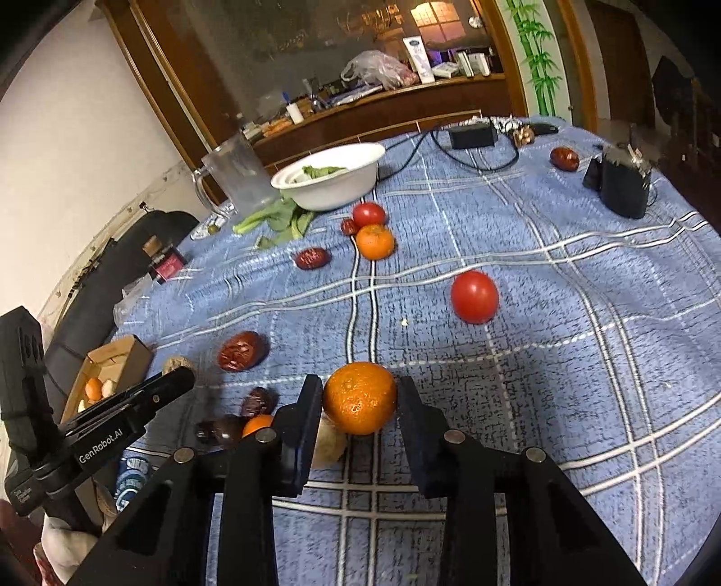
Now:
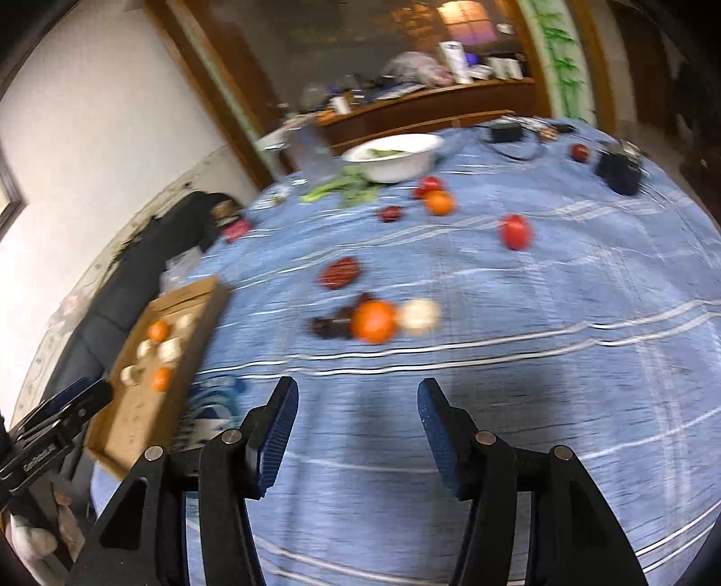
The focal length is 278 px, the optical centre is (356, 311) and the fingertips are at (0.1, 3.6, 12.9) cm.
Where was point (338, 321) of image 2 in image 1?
[219, 434]
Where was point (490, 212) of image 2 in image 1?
[441, 254]
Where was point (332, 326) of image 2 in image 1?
[216, 437]
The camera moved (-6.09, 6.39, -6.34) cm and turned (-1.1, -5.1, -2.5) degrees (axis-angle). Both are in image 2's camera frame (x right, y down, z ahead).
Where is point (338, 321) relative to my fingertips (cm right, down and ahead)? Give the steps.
Same point in image 1: (219, 434)
Lens distortion: too large to triangulate
Depth by eye ≈ 21.9 cm
Right of the camera = (x − centre x) × depth ÷ focal length = (338 − 356) × 21.9 ÷ 278 = -1.4 cm
Down from the camera = (y − centre y) × depth ÷ focal length = (321 − 311) × 21.9 ÷ 278 = 0.8 cm
From the fingertips = (right, down, depth) − fingertips = (-1.4, 0.8, 21.9) − (0.1, 3.6, 12.9) = (-1.5, -2.8, 9.0) cm
Between the fingers? no
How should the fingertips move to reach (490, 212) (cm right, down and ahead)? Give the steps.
Same point in image 1: (441, 254)
Lens distortion: too large to triangulate
Depth by eye ≈ 26.8 cm
Right of the camera ≈ 15.0 cm
Down from the camera ≈ -10.9 cm
From the fingertips = (right, down, depth) − fingertips = (15.0, -10.9, 26.8) − (0.1, 3.6, 12.9) = (14.9, -14.5, 13.9) cm
Between the fingers? no
